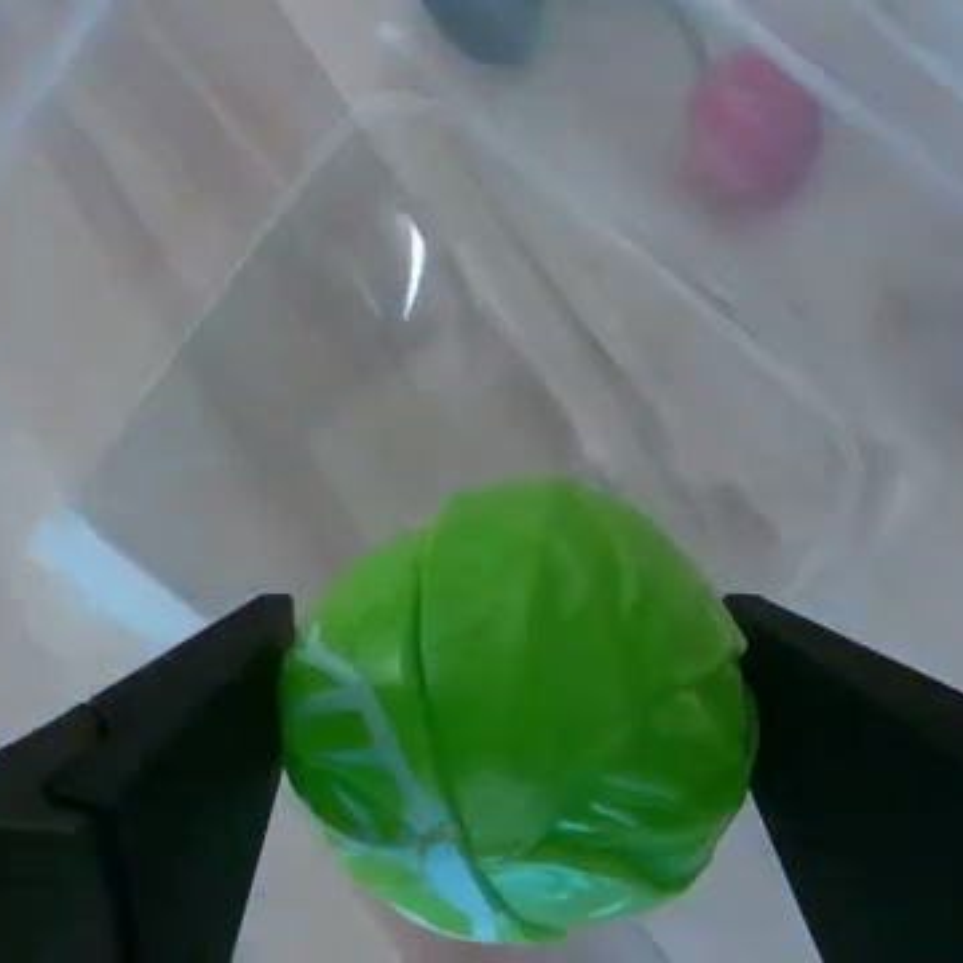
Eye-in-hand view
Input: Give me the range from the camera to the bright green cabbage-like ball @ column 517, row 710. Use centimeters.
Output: That's 8.1 centimeters.
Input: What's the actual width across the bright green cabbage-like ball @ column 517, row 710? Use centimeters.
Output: It's about 4.8 centimeters across.
